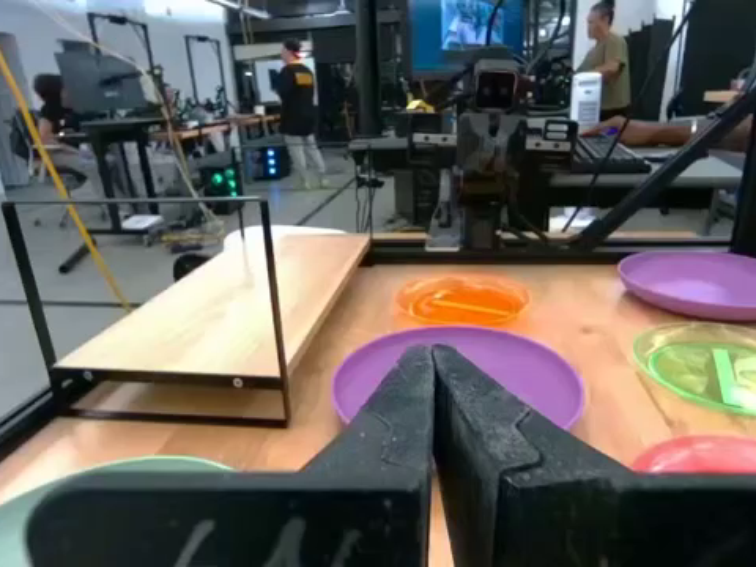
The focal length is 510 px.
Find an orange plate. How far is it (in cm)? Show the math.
Pixel: (446, 300)
Edges: (397, 300), (528, 300)
Size in the image = 528 - 397 = 131 px
Actual size ≈ 15.4 cm
Distance from the camera = focal length · actual size / size in the image = 510 · 15.4 / 131 = 60.0 cm
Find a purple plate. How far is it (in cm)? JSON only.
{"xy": [718, 285], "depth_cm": 62.9}
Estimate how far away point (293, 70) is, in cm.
414.8
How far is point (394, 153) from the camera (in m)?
1.09
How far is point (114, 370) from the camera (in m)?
0.41
